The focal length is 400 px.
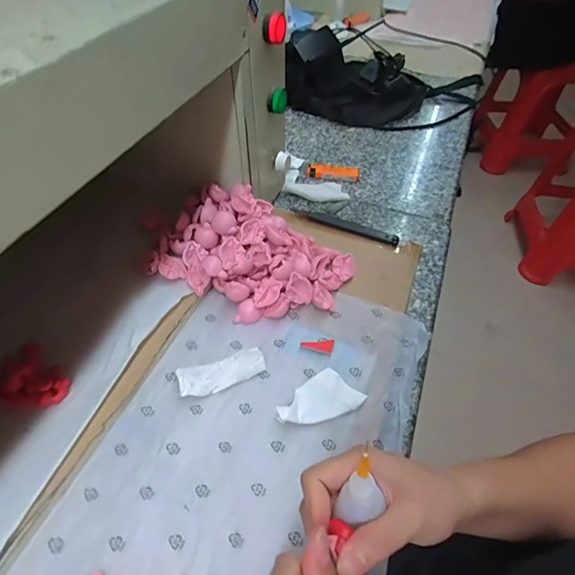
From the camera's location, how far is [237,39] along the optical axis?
0.363 metres

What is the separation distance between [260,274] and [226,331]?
2.98 inches

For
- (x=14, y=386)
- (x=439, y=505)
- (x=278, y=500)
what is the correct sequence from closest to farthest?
1. (x=439, y=505)
2. (x=278, y=500)
3. (x=14, y=386)

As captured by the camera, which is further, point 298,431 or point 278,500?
point 298,431

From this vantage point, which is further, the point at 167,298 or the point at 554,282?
the point at 554,282

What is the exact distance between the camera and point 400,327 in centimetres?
43.3

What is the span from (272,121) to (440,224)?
0.898 feet

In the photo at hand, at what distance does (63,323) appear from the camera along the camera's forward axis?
1.406ft

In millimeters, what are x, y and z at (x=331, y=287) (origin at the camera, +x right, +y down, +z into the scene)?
(50, 0, 458)

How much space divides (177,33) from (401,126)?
558 mm

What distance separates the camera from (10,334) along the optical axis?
407 millimetres

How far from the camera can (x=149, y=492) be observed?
0.326 meters

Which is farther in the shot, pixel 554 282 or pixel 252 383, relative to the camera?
pixel 554 282

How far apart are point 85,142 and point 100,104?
0.027 metres

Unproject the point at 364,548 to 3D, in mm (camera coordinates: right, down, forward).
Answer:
(41, 139, 211)

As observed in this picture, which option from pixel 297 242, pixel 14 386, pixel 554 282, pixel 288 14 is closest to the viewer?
pixel 14 386

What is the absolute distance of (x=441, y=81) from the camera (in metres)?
0.867

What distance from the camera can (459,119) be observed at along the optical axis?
2.518 feet

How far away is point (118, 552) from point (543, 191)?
2079mm

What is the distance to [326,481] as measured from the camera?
0.238 m

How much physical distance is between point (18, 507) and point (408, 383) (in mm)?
352

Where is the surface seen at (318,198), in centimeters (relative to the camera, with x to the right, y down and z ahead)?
(4.6, -13.1, 58.2)

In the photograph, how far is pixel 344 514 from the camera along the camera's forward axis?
8.98 inches
